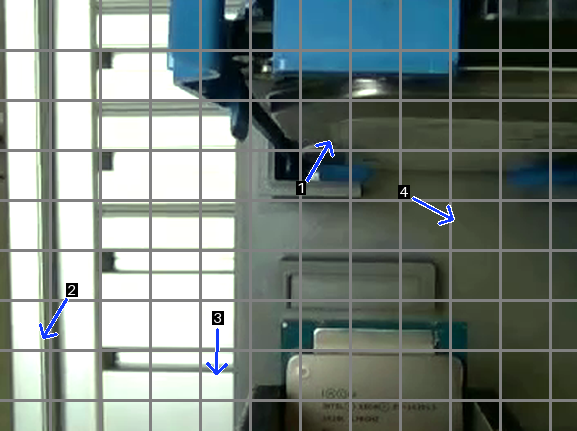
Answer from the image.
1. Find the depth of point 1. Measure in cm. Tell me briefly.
16.0 cm, roughly.
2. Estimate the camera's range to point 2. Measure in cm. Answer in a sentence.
I'd estimate 26.1 cm.
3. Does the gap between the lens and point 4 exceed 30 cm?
no
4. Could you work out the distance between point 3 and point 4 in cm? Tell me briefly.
Around 11.0 cm.
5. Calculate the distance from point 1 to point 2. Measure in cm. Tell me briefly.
Approximately 16.3 cm.
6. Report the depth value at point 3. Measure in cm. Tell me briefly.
25.7 cm, roughly.
